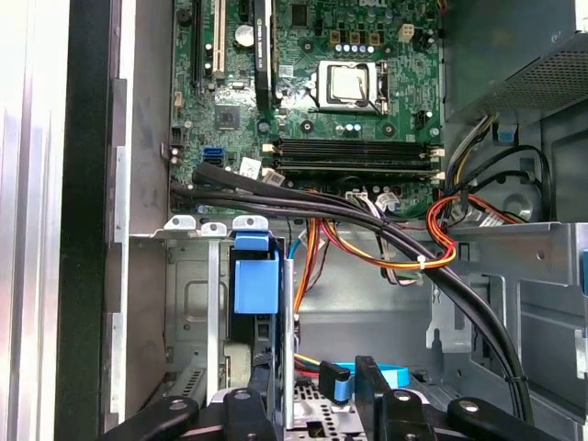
Input: depth from camera for pixel (x=390, y=39)
Output: 33.7 centimeters
Input: please estimate depth for pixel (x=297, y=152)
Output: 31.3 centimeters
Input: Along the viewing direction, how far away is pixel (x=373, y=310)?
Output: 33.9 centimeters
Input: I'd like to know the distance between pixel (x=544, y=168) and pixel (x=77, y=300).
Output: 38.5 centimeters
Input: Distance of pixel (x=62, y=288) from the lens?
Output: 15.5 centimeters
Input: Now find how far pixel (x=373, y=310) is from pixel (x=62, y=288).
Output: 25.8 centimeters
